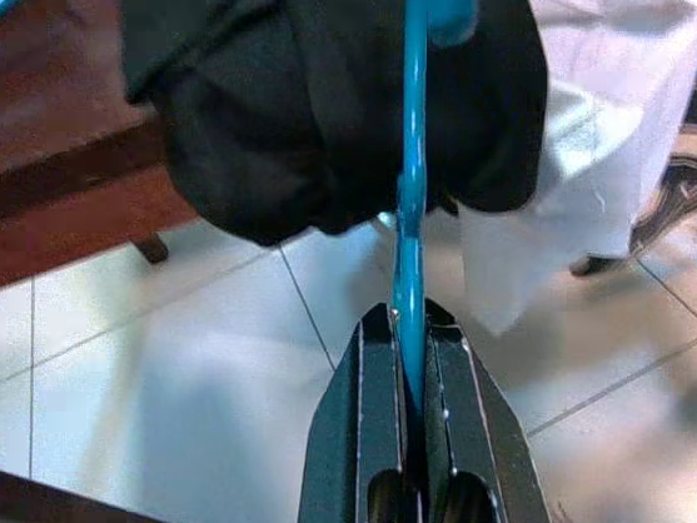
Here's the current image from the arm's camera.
how far between the point at (318, 147) and the point at (268, 96)
1: 1.1 inches 2: 0.6 inches 3: 3.3 inches 4: 1.9 inches
1: 1.1 inches
Straight-line distance, the point at (561, 190) to the point at (280, 88)?
1: 5.2 inches 2: 7.4 inches
1: 5.2 inches
Distance of the point at (280, 88) from the lens?
1: 16.4 inches 2: 3.9 inches 3: 1.9 inches 4: 8.0 inches
4: 8.0 inches
Report the depth value at the point at (268, 96).
1: 3.8 inches 2: 8.1 inches 3: 1.8 inches 4: 17.2 inches
2: 8.1 inches
Camera distance of the point at (318, 147)?
1: 5.8 inches 2: 8.4 inches 3: 12.2 inches
2: 8.4 inches
depth from camera for the point at (268, 5)
1: 3.6 inches 2: 11.1 inches 3: 7.6 inches 4: 5.3 inches
3: 7.6 inches
Tell me the distance from the camera to the point at (393, 473).
1: 0.5 inches 2: 0.9 inches 3: 1.6 inches 4: 2.6 inches
4: 2.6 inches
